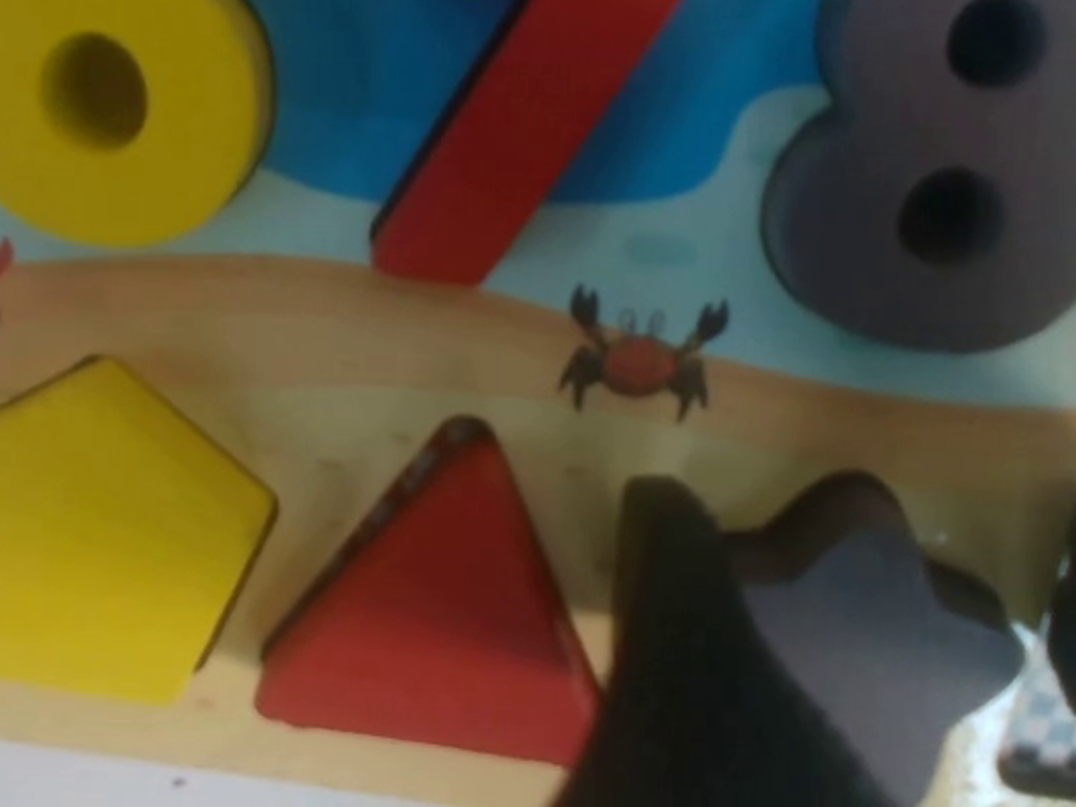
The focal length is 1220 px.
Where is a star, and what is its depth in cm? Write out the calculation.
Location: (866, 644)
Endpoints: (790, 509), (959, 718)
Span in pixels = √((959 − 790)² + (718 − 509)²) = 269 px
Real span ≈ 2.5 cm
Distance = focal length × real span / span in pixels = 1220 × 2.5 / 269 = 11.3 cm
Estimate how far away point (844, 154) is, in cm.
10.5
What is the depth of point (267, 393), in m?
0.123
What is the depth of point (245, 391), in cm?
12.3
